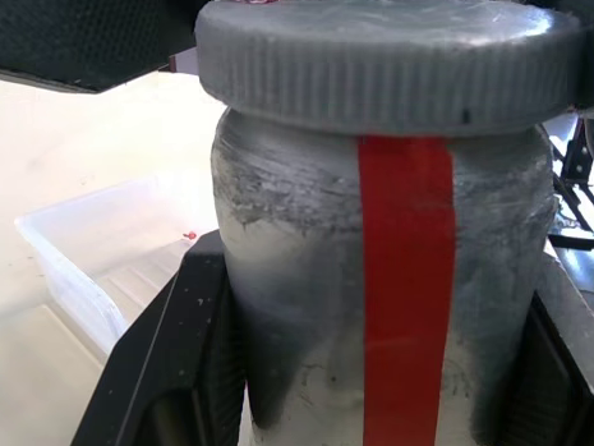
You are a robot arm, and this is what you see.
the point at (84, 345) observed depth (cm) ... 24
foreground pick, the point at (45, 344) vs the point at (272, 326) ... point at (272, 326)
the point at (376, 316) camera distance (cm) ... 6
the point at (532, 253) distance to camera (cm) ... 6
